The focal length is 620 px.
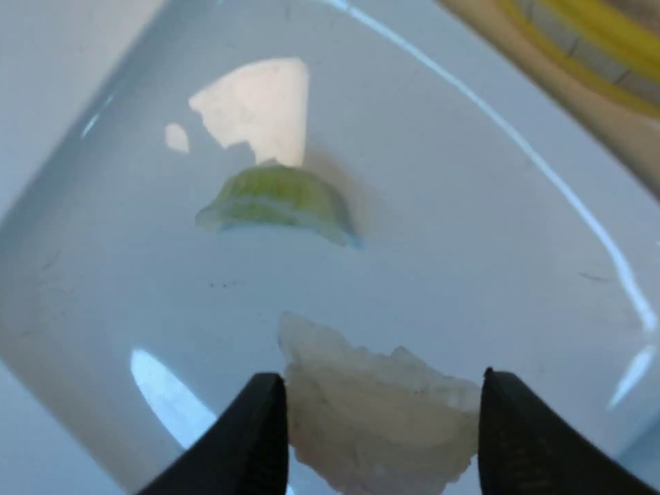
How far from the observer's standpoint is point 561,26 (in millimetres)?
185

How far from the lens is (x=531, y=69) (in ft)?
0.765

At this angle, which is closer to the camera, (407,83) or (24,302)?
(407,83)

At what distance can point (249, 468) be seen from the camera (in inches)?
3.42

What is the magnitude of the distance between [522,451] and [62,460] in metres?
0.259

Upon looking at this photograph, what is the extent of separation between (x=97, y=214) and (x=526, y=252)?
7.13 inches

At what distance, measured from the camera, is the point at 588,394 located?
22.9 centimetres

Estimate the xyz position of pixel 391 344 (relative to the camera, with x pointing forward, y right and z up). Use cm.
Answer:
(24.9, 2.5, -3.9)

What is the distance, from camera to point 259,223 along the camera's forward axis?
0.259 meters

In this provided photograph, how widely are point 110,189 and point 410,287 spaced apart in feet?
0.447

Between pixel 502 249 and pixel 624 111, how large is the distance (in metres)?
0.067

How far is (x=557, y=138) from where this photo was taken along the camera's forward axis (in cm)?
22.2

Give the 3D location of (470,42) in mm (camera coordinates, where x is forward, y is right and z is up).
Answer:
(226, 51, 74)

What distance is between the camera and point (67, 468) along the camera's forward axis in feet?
0.948

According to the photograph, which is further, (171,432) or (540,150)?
(171,432)

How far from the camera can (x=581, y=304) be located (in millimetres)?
229

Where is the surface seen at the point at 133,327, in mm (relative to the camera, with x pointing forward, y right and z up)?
(276, -85, -35)

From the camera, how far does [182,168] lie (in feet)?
0.877

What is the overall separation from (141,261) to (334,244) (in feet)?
0.282

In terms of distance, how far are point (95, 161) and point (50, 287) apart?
0.197 feet

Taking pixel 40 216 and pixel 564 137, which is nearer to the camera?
pixel 564 137
